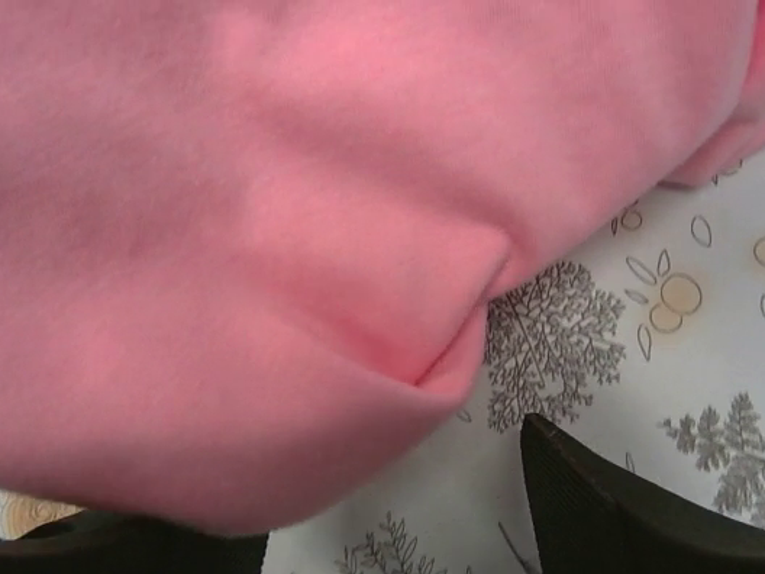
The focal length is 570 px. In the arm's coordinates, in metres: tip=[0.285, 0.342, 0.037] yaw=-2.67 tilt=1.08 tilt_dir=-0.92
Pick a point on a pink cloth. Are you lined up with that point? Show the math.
Pink cloth: at (236, 221)
Going straight down, the gripper lands at: (423, 430)
Offset right in the picture ≈ -0.002 m
Offset up in the picture ≈ 0.028 m
Picture right, in the arm's axes = (cos(yaw), sin(yaw)) = (cos(-2.67), sin(-2.67)) = (-0.891, -0.454)
Picture up, in the arm's axes = (-sin(yaw), cos(yaw)) = (0.454, -0.891)
Move = offset right · picture right + offset up · picture up = -0.002 · (-0.891, -0.454) + 0.028 · (0.454, -0.891) = (0.014, -0.024) m
Goal = tip + move = (0.285, 0.342) + (0.014, -0.024) = (0.299, 0.318) m
Length of the move = √(0.014² + (-0.024)²) = 0.028 m
Lined up (within 0.02 m)? 0.028 ≥ 0.02, so no
